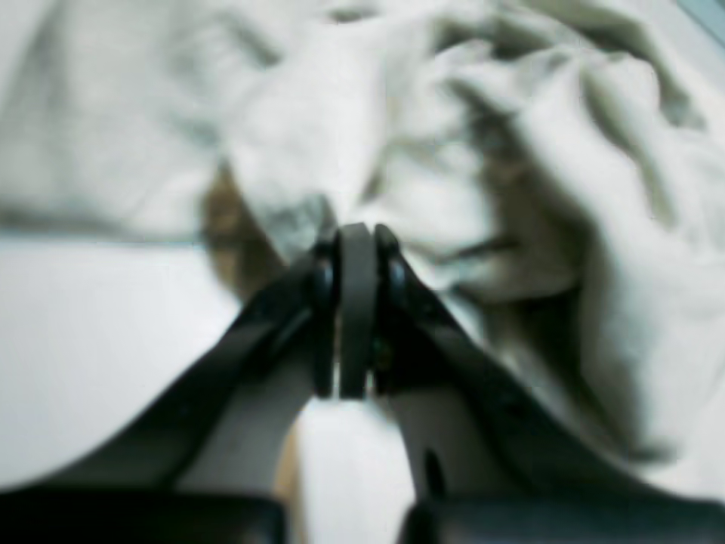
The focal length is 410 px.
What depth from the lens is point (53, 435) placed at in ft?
0.419

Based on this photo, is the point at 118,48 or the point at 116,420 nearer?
the point at 116,420

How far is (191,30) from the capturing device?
0.600 ft

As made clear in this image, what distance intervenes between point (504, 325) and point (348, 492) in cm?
9.4

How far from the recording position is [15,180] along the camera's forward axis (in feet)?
0.487

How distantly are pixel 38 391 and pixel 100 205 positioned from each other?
0.069m

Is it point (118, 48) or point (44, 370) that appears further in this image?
point (118, 48)

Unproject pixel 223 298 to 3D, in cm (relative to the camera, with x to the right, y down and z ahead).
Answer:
(-5.4, 1.0, 15.8)

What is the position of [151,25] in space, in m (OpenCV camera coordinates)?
(-0.096, -0.112, 0.183)

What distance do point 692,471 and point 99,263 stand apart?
27.5cm

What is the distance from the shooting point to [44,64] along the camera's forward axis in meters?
0.167

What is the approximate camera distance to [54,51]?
169mm

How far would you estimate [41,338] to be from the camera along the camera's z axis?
0.445 ft

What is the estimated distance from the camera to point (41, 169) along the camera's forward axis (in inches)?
5.98

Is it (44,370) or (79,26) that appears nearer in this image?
(44,370)

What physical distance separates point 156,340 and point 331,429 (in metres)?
0.072

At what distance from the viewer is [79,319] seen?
14.1cm

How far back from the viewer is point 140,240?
157 mm

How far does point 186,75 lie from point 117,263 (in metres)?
0.088

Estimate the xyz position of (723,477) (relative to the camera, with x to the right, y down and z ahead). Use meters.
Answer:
(0.174, 0.099, 0.201)

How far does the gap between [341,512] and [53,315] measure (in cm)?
12.4
